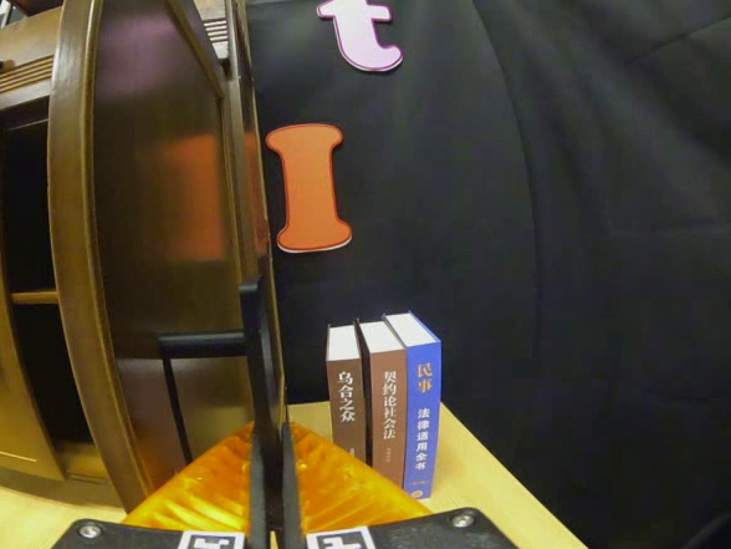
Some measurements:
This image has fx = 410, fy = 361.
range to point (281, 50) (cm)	78
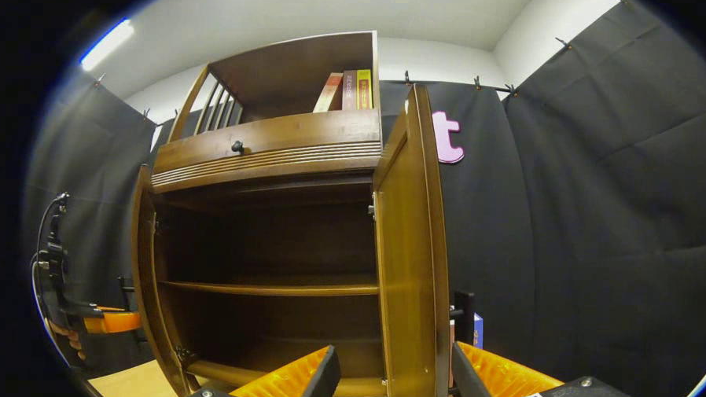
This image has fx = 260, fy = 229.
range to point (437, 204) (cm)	15
